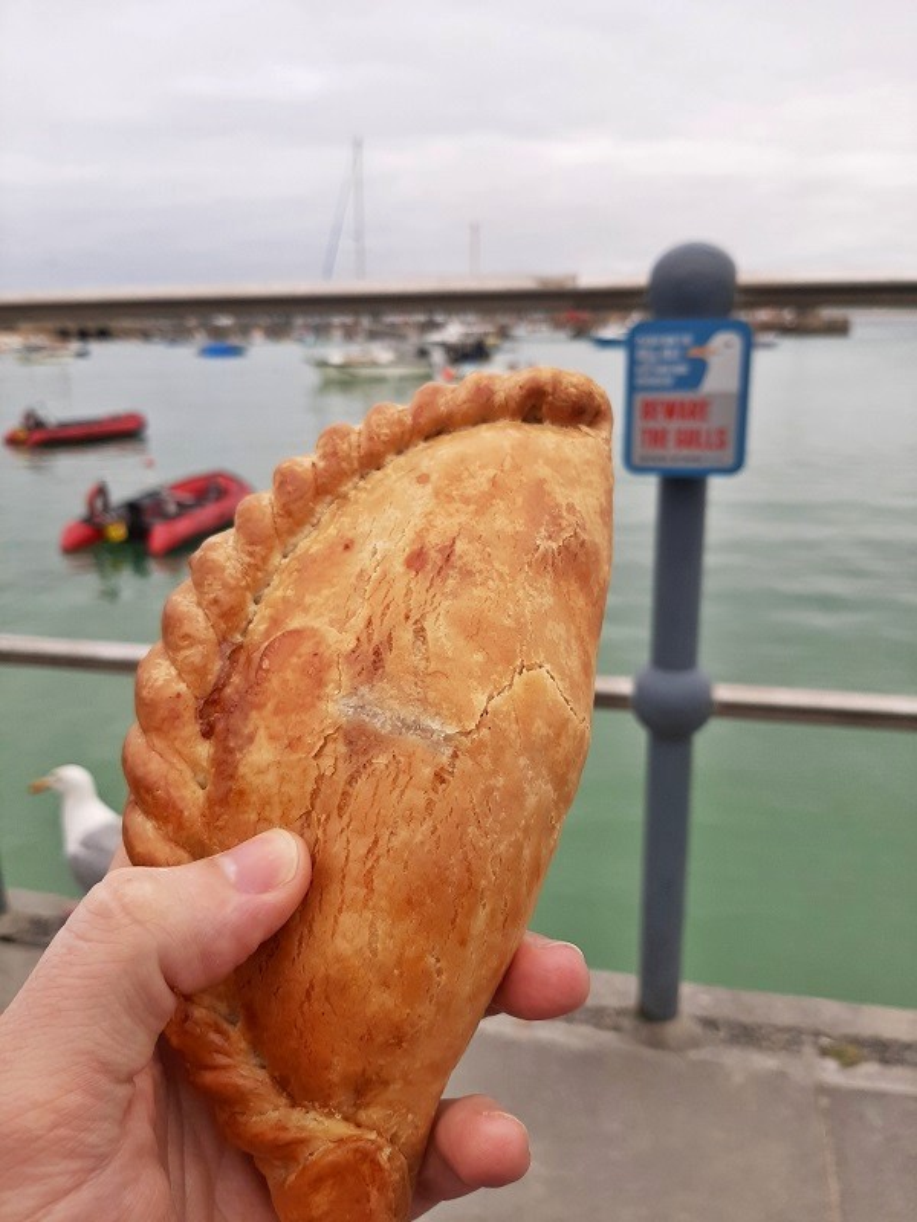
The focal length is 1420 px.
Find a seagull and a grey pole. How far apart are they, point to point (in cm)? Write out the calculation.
Seagull: at (83, 822), depth: about 287.4 cm
Grey pole: at (676, 653), depth: about 187.4 cm
Offset across the image: about 110.9 cm
Depth offset = 287.4 - 187.4 = 100.0 cm
Distance = sqrt(offset across the image^2 + depth offset^2) = sqrt(110.9^2 + 100.0^2) = 149.3 cm
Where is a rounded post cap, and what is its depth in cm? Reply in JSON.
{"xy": [693, 281], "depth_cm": 172.0}
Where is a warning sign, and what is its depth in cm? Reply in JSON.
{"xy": [686, 396], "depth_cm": 177.7}
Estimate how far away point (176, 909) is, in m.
1.20
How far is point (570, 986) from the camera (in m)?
1.44
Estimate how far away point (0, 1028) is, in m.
1.22
